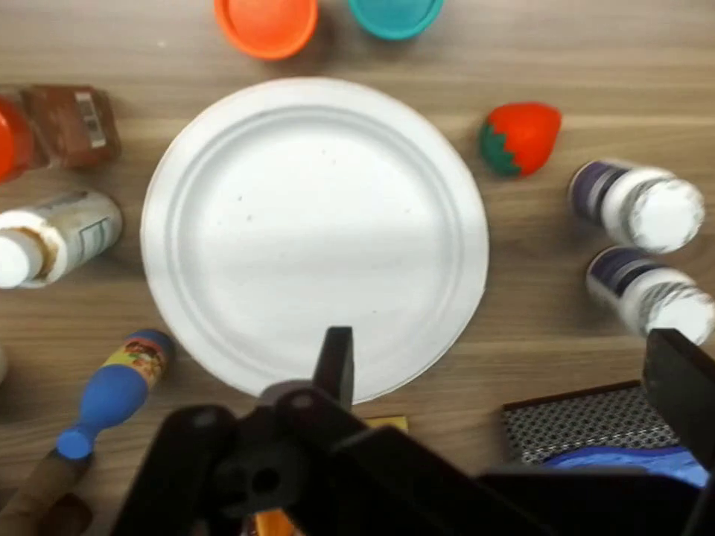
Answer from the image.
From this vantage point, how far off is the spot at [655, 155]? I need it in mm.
350

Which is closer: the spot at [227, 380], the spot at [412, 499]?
spot at [412, 499]

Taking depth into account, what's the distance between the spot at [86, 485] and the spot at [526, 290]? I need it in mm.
364

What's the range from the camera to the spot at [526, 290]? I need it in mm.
379

